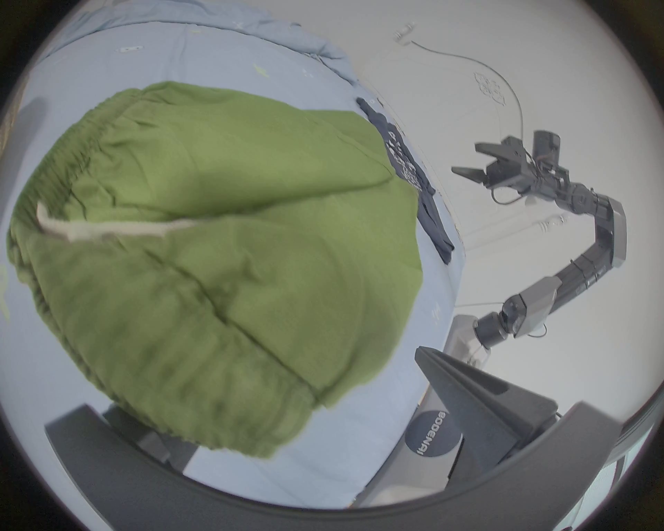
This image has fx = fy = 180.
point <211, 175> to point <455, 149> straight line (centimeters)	101.1
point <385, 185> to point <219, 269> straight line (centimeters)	29.8
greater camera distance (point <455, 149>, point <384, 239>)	point <455, 149>
